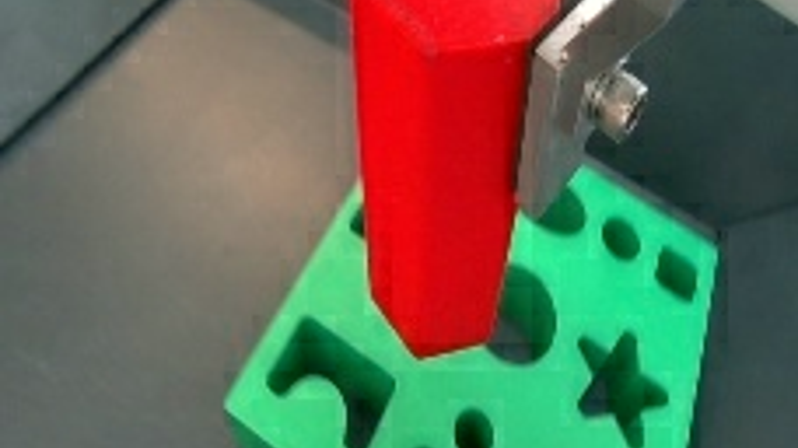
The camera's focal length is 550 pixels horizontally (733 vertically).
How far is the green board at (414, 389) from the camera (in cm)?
30.7
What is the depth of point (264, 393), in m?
0.289
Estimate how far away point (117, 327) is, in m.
0.345
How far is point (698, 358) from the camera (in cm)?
33.4
